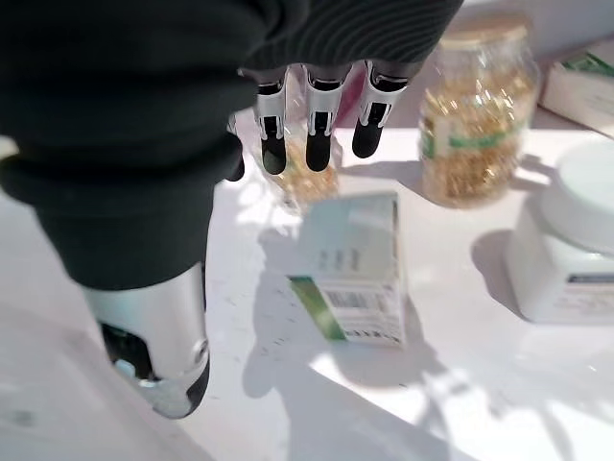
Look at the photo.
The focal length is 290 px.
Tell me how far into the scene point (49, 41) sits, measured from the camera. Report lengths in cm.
3.5 cm

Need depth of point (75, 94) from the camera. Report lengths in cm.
3.8 cm

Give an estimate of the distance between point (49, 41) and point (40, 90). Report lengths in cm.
0.6 cm

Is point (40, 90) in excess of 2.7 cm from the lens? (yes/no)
yes

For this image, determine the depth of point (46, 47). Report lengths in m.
0.036 m

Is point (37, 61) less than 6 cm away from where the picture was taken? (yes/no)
yes

